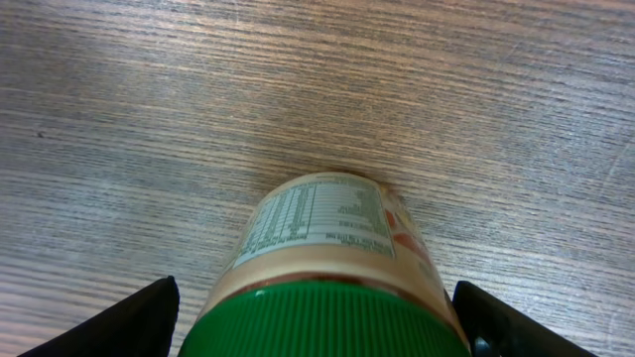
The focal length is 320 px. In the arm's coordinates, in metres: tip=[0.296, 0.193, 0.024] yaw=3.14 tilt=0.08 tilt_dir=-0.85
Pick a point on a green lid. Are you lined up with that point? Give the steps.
Green lid: pixel (329, 318)
Going straight down, the gripper lands at: (319, 233)
Error right in the picture: about 0.004 m
Error up in the picture: about 0.024 m (as if seen from straight overhead; perspective puts the point's pixel below the landing spot)
Picture right, in the arm's axes = (cos(yaw), sin(yaw)) = (cos(3.14), sin(3.14)) = (-1.000, 0.002)
Picture up, in the arm's axes = (-sin(yaw), cos(yaw)) = (-0.002, -1.000)
Move = error right * picture right + error up * picture up = 0.004 * (-1.000, 0.002) + 0.024 * (-0.002, -1.000) = (-0.004, -0.024) m
Target = tip + move = (0.296, 0.193) + (-0.004, -0.024) = (0.292, 0.169) m
Distance to move = sqrt((-0.004)^2 + (-0.024)^2) = 0.024 m
Lined up (within 0.02 m)? 0.024 >= 0.02, so no
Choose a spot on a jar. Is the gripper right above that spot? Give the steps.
Jar: pixel (327, 291)
Going straight down, the gripper lands at: (319, 233)
Error right in the picture: about 0.004 m
Error up in the picture: about 0.026 m (as if seen from straight overhead; perspective puts the point's pixel below the landing spot)
Picture right, in the arm's axes = (cos(yaw), sin(yaw)) = (cos(3.14), sin(3.14)) = (-1.000, 0.002)
Picture up, in the arm's axes = (-sin(yaw), cos(yaw)) = (-0.002, -1.000)
Move = error right * picture right + error up * picture up = 0.004 * (-1.000, 0.002) + 0.026 * (-0.002, -1.000) = (-0.004, -0.026) m
Target = tip + move = (0.296, 0.193) + (-0.004, -0.026) = (0.292, 0.167) m
Distance to move = sqrt((-0.004)^2 + (-0.026)^2) = 0.026 m
Lined up (within 0.02 m)? 0.026 >= 0.02, so no
